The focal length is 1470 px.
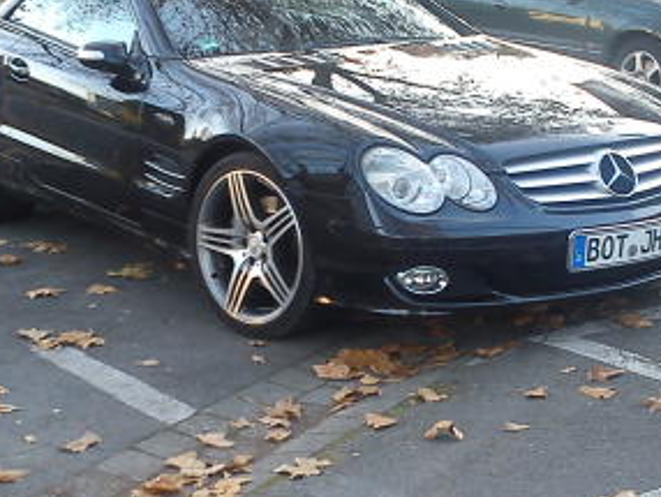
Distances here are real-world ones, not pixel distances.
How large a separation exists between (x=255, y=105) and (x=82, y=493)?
6.69 feet

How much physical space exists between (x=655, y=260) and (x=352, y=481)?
1965 millimetres

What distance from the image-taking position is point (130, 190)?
6.86m

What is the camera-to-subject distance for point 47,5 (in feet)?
26.3

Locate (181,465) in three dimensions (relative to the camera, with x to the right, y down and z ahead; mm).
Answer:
(-501, 730, 4923)

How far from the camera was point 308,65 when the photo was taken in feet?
21.9

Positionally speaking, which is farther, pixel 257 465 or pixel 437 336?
pixel 437 336

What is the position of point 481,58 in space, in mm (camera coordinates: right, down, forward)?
(735, -919, 7152)

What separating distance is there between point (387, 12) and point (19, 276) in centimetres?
233

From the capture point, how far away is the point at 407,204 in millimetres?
5606

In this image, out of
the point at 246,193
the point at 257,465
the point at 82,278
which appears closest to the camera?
the point at 257,465

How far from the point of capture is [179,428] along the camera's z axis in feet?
17.5

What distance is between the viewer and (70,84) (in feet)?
24.0

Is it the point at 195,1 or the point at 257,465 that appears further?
the point at 195,1

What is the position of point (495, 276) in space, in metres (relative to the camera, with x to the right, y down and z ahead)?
(0.64, 0.11, 5.64)

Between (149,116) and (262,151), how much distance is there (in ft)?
2.99

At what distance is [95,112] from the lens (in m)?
7.07

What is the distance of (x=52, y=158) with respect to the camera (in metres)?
7.52

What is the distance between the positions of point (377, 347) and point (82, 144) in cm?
205

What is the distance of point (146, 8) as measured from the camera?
709 cm

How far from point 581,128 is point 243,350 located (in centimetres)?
168

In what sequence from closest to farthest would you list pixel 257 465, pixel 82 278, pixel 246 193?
pixel 257 465
pixel 246 193
pixel 82 278
